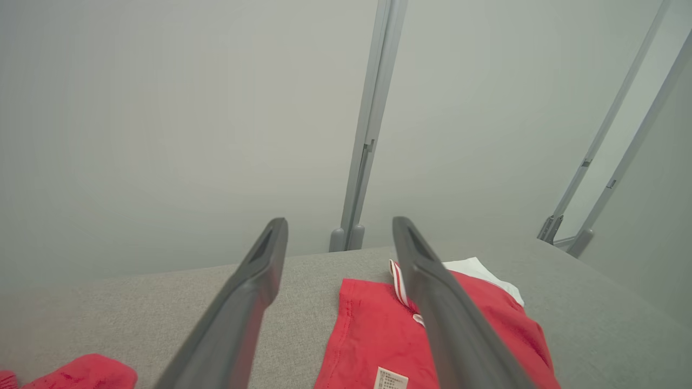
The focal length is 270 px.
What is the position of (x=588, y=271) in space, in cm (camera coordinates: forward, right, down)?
(53.3, 50.4, 17.4)

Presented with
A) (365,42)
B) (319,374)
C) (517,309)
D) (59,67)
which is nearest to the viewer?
(319,374)

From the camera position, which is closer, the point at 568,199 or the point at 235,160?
the point at 235,160

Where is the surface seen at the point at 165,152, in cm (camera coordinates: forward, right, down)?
(50.7, -34.3, -6.7)

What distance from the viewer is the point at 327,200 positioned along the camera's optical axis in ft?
2.30

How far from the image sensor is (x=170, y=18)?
419mm

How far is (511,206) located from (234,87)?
1.01 m

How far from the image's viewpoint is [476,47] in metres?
0.66

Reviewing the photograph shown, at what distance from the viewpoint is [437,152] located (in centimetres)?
77.1

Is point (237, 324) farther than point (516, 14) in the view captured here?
No

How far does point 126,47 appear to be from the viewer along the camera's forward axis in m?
0.41

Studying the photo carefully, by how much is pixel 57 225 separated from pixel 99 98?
0.883ft

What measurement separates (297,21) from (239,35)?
0.11m

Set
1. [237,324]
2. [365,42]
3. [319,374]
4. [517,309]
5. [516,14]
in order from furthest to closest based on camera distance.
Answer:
[516,14] > [365,42] > [517,309] > [319,374] > [237,324]

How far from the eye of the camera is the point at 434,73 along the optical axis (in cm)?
65.9

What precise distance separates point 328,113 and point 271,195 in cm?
23.1

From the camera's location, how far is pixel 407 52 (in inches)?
24.13

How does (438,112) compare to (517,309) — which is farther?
(438,112)

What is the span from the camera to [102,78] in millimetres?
419

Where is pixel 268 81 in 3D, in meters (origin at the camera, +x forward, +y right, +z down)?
(0.522, -0.148, -0.207)

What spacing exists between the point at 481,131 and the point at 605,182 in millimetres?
635

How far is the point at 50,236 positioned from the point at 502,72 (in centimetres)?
110.5

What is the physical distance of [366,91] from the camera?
0.61 meters
